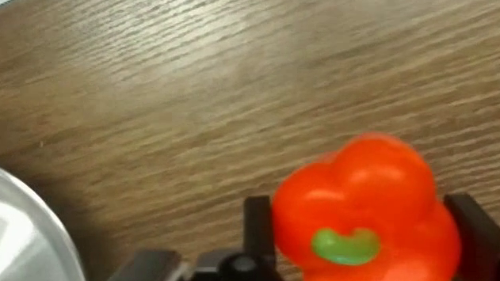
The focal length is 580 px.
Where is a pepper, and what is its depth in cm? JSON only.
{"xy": [383, 188], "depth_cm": 15.9}
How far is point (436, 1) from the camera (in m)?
0.243
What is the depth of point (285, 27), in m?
0.255
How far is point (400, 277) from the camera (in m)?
0.158
